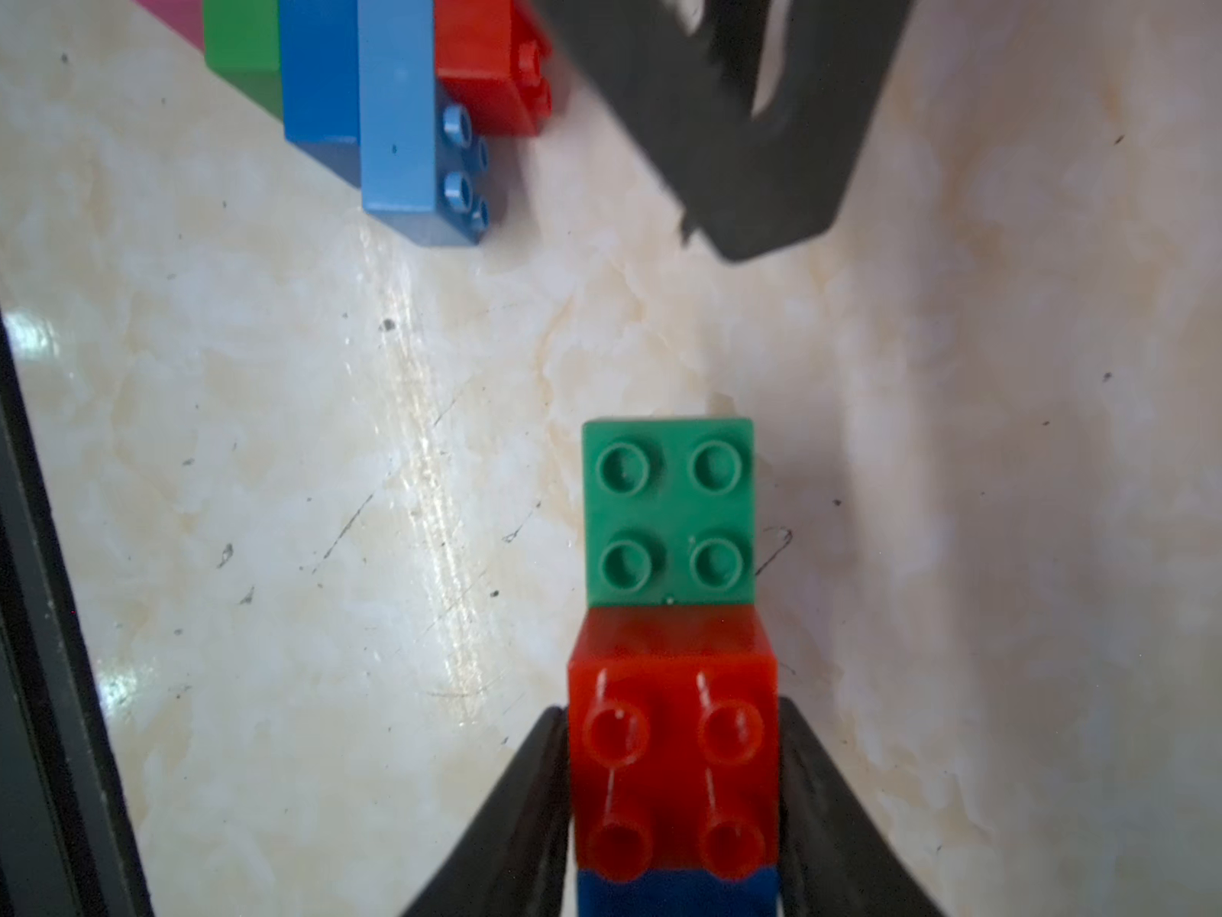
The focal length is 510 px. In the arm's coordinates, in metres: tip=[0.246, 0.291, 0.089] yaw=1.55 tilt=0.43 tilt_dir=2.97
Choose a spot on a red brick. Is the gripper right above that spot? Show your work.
Red brick: pixel (670, 760)
Going straight down, the gripper lands at: (673, 737)
Offset right in the picture ≈ -0.001 m
Offset up in the picture ≈ 0.003 m
Picture right, in the arm's axes = (cos(yaw), sin(yaw)) = (cos(1.55), sin(1.55)) = (0.021, 1.000)
Picture up, in the arm's axes = (-sin(yaw), cos(yaw)) = (-1.000, 0.021)
Move = offset right × picture right + offset up × picture up = -0.001 × (0.021, 1.000) + 0.003 × (-1.000, 0.021) = (-0.003, -0.001) m
New position = tip + move = (0.246, 0.291) + (-0.003, -0.001) = (0.243, 0.290) m
Length of the move = √((-0.003)² + (-0.001)²) = 0.003 m
Lined up (within 0.02 m)? 0.003 < 0.02, so yes
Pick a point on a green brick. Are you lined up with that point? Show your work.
Green brick: pixel (667, 518)
Going straight down, the gripper lands at: (673, 737)
Offset right in the picture ≈ -0.001 m
Offset up in the picture ≈ 0.037 m
Picture right, in the arm's axes = (cos(yaw), sin(yaw)) = (cos(1.55), sin(1.55)) = (0.021, 1.000)
Picture up, in the arm's axes = (-sin(yaw), cos(yaw)) = (-1.000, 0.021)
Move = offset right × picture right + offset up × picture up = -0.001 × (0.021, 1.000) + 0.037 × (-1.000, 0.021) = (-0.037, 0.000) m
New position = tip + move = (0.246, 0.291) + (-0.037, 0.000) = (0.209, 0.291) m
Length of the move = √((-0.037)² + 0.000²) = 0.037 m
Lined up (within 0.02 m)? 0.037 ≥ 0.02, so no
